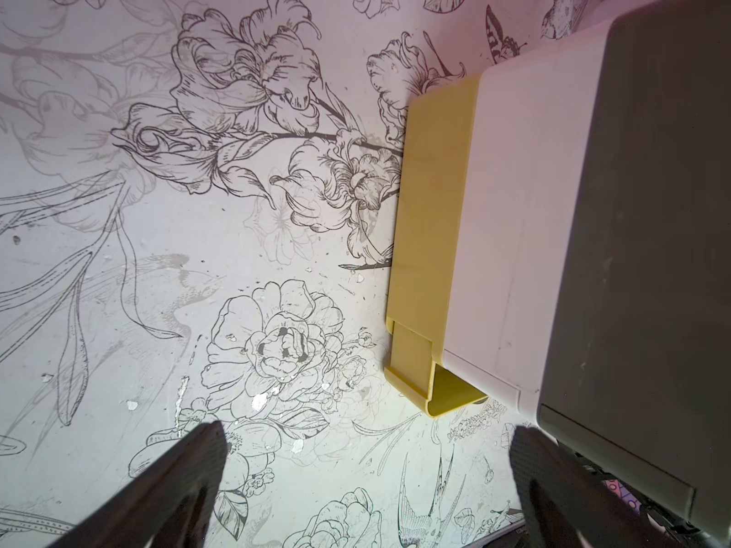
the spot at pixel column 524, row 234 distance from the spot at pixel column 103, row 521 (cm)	18.7
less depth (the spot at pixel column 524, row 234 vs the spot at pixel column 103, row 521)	spot at pixel column 103, row 521
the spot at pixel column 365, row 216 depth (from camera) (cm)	25.7
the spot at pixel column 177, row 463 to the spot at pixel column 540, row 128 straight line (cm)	20.1
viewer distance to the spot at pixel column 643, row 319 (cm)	12.5
